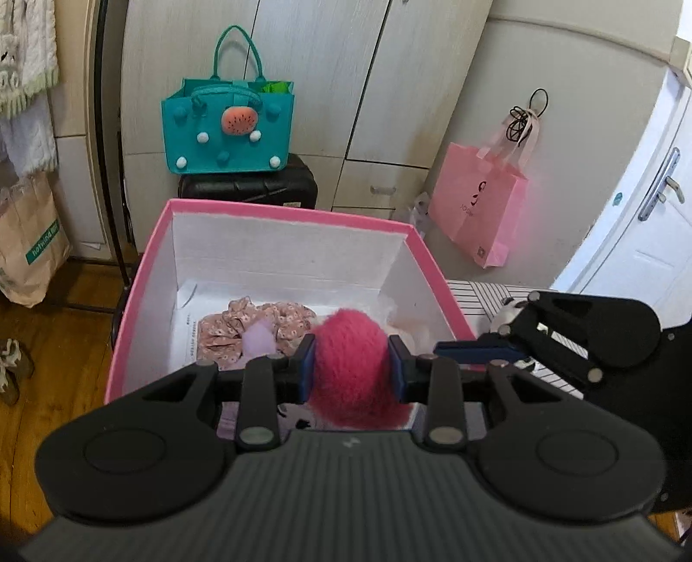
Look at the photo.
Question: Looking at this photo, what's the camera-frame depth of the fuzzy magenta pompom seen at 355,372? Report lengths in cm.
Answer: about 12.7 centimetres

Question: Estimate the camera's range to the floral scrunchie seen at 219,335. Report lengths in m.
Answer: about 0.231 metres

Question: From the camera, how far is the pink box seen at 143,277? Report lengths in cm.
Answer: about 16.1 centimetres

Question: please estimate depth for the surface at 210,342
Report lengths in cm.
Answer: about 23.0 centimetres

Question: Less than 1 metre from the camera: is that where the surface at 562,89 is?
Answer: yes

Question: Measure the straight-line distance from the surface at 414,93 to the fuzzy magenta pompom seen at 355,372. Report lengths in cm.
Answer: about 100.6 centimetres

